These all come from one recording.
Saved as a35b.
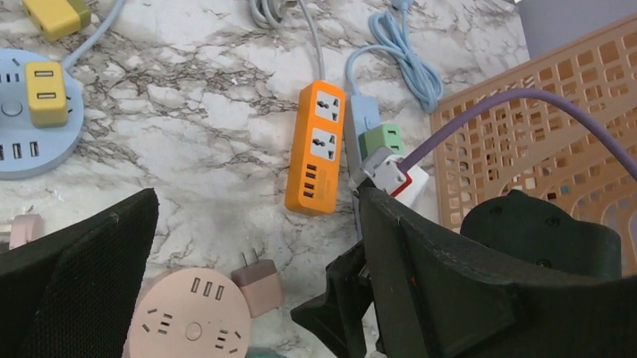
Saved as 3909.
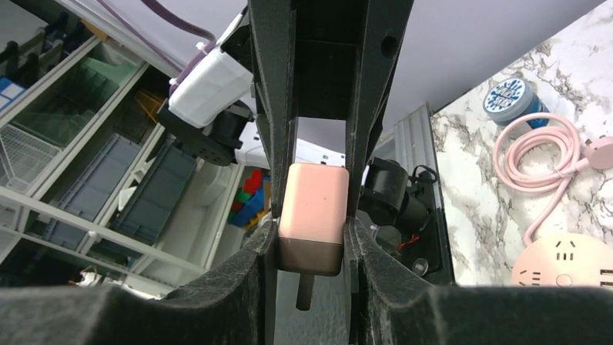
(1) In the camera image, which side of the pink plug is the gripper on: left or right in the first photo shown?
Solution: right
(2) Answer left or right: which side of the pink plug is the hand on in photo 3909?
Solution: left
